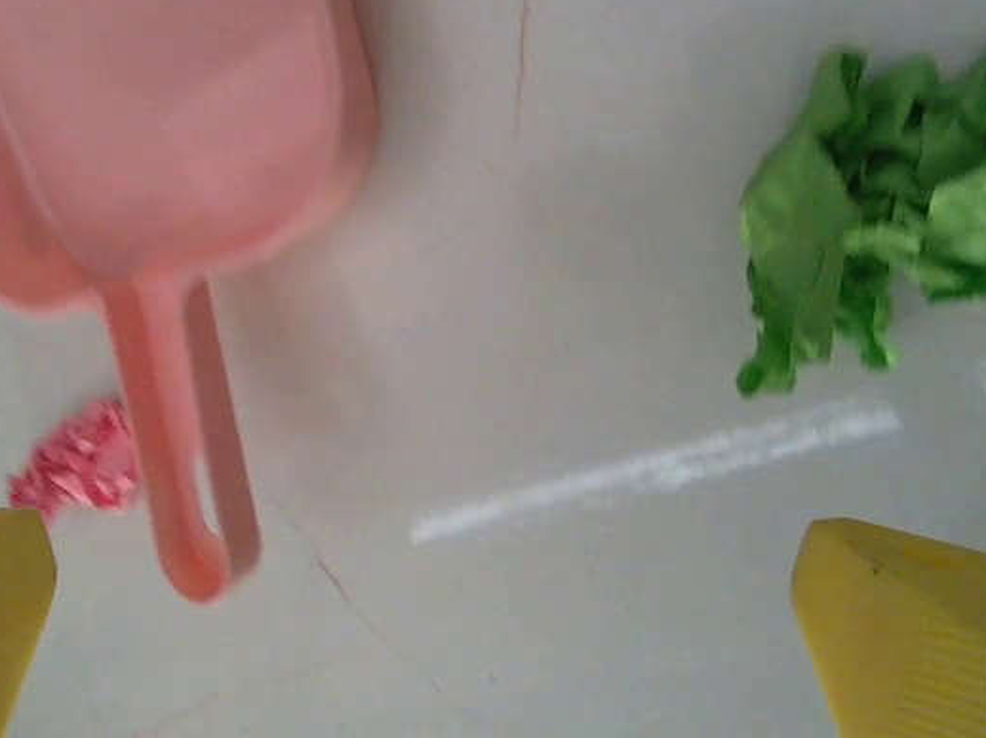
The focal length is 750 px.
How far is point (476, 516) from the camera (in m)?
0.201
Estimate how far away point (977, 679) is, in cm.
6.6
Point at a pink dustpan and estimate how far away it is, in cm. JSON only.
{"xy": [132, 130], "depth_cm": 21.3}
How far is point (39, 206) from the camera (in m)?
0.233
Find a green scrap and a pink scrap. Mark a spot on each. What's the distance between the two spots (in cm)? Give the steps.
Green scrap: at (893, 215), depth ≈ 12.5 cm
Pink scrap: at (75, 468), depth ≈ 23.8 cm
Difference across the image ≈ 20.2 cm
Depth difference = 23.8 - 12.5 = 11.3 cm
Distance = √(difference across the image² + depth difference²) = √(20.2² + 11.3²) = 23.1 cm
